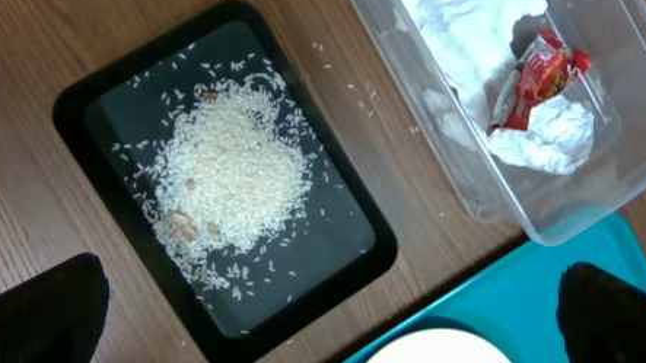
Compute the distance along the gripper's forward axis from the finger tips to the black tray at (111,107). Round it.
Around 30 cm

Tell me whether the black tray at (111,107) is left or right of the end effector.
Left

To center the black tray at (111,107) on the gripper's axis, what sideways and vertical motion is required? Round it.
19 cm to the left and 10 cm down

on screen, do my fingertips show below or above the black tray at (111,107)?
Below

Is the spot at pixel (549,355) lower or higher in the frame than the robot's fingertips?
Lower

